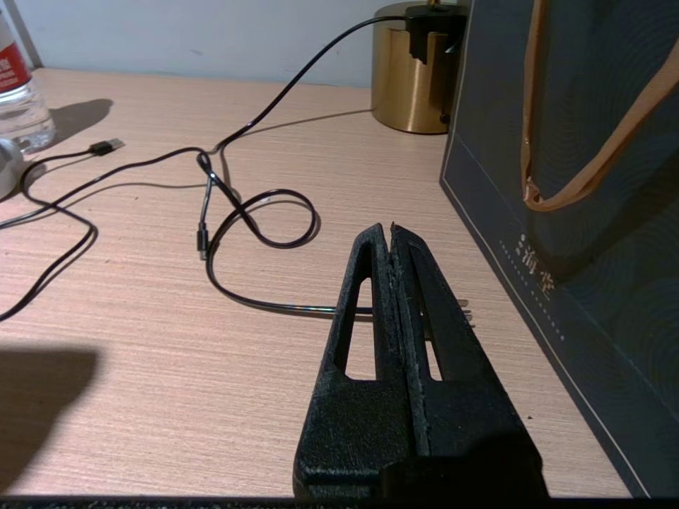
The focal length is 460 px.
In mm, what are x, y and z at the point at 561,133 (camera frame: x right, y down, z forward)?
(121, -65, 243)

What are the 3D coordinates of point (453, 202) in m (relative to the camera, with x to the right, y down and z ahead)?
(0.102, -0.046, 0.404)

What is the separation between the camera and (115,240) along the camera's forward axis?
0.377 metres

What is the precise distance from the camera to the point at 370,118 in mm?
536

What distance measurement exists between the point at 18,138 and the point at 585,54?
1.648 ft

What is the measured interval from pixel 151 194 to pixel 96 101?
9.20 inches

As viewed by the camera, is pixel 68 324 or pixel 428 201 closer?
pixel 68 324

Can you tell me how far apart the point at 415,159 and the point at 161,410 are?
0.332m

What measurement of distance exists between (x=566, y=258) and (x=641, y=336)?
0.207 ft

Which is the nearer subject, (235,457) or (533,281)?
(235,457)

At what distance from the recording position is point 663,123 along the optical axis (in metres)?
0.181

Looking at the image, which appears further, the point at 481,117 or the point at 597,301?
the point at 481,117

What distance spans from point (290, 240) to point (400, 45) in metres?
0.242

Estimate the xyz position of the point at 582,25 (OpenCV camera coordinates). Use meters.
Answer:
(0.117, -0.110, 0.215)

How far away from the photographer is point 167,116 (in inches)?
21.26

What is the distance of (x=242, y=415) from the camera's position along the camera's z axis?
264 millimetres

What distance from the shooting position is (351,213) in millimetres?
405

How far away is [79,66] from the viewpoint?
2.119 feet

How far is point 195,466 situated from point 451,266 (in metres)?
0.228

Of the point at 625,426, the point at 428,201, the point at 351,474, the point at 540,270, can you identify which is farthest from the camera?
the point at 428,201

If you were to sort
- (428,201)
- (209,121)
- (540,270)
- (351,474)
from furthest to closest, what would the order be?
(209,121)
(428,201)
(540,270)
(351,474)

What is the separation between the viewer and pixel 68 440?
253 millimetres

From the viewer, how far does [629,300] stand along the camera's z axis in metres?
0.216
